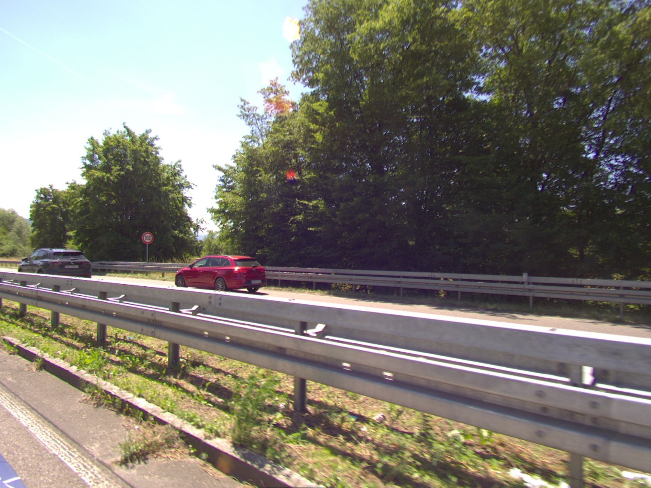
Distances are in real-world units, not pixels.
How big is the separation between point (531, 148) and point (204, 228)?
31.8 metres

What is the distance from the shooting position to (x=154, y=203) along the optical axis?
35531mm

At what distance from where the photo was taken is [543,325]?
30.8 ft

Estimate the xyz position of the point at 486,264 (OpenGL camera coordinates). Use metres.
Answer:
(5.65, -0.69, -14.76)

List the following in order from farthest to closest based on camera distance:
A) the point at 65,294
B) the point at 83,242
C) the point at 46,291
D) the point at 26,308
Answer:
the point at 83,242 → the point at 26,308 → the point at 46,291 → the point at 65,294

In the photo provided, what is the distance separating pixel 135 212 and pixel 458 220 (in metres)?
30.0

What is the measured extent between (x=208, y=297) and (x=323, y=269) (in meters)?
5.70

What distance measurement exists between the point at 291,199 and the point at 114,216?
19381mm

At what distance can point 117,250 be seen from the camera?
111 ft

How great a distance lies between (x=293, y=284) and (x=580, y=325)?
7.81 metres

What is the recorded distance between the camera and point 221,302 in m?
13.5

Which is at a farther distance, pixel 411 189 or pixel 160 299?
pixel 411 189

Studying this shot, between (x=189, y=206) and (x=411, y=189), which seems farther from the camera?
(x=189, y=206)

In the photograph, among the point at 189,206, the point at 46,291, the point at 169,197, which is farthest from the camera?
the point at 189,206

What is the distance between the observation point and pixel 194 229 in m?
39.1

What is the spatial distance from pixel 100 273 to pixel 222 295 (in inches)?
184

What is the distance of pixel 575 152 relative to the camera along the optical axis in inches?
530

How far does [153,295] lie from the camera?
630 inches

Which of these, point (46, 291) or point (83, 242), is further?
point (83, 242)

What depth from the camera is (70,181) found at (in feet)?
108

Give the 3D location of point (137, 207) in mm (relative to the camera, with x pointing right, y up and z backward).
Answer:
(-16485, 3119, -34644)

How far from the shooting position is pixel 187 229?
121 ft

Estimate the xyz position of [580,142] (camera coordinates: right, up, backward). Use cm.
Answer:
(985, 382, -1641)
